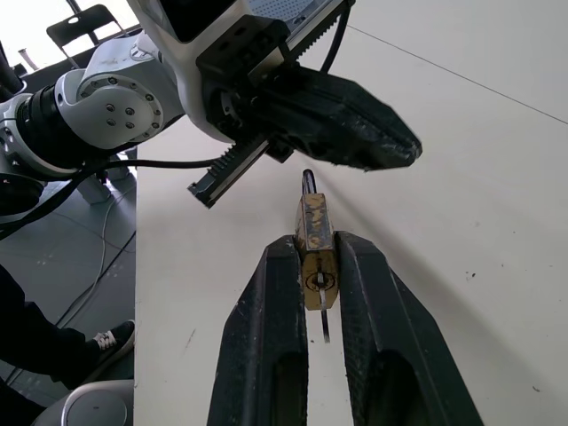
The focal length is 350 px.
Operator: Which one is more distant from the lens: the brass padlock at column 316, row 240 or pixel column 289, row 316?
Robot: The brass padlock at column 316, row 240, by depth.
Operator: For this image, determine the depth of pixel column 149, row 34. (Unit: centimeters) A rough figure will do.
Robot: Pixel column 149, row 34 sits about 14 cm away.
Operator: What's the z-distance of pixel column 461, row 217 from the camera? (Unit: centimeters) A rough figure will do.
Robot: Its depth is about 23 cm.
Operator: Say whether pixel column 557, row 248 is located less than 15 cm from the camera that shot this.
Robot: No
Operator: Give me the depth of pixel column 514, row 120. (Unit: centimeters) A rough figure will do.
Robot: Looks like 28 cm.
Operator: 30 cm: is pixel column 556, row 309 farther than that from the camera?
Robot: No
